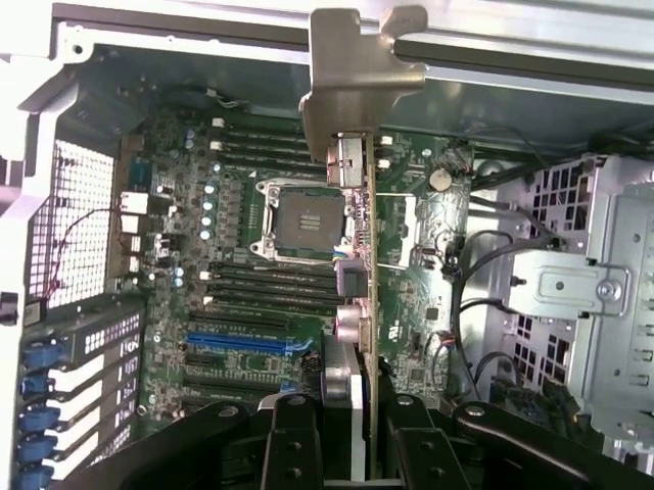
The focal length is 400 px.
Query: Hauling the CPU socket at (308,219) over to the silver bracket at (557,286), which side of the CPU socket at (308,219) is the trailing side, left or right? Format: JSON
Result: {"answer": "left"}
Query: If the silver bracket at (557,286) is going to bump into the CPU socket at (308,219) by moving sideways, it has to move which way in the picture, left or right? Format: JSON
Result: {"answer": "left"}
